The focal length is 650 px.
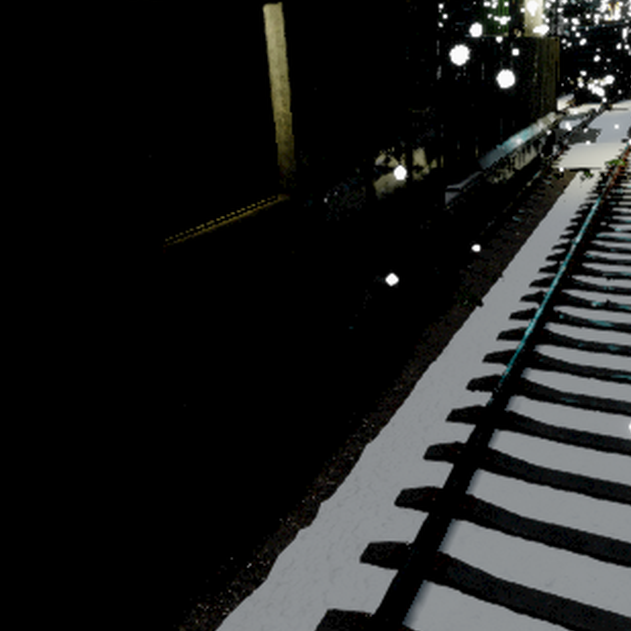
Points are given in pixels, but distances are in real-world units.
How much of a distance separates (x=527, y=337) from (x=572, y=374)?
69cm

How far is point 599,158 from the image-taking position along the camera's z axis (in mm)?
22019

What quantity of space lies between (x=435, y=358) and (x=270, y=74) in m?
5.52

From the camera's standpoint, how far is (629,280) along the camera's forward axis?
35.9 feet

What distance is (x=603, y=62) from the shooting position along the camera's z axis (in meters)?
40.5

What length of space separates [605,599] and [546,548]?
581mm

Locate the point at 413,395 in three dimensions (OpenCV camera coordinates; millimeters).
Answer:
(1201, 907, 8098)

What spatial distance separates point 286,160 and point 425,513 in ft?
23.1

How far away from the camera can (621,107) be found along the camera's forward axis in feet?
124

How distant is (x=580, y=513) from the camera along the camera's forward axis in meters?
5.77

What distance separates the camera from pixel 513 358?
7.88 m

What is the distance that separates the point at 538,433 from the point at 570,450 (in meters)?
0.33

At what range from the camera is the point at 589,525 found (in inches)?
222

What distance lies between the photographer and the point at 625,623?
466 centimetres

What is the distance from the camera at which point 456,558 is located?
5234 millimetres

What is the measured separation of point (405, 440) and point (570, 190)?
44.4 ft

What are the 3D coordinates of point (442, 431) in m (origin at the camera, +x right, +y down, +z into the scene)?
(1.35, 1.18, 7.11)

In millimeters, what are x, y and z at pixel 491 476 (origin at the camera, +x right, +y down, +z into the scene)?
(1642, 1451, 6306)
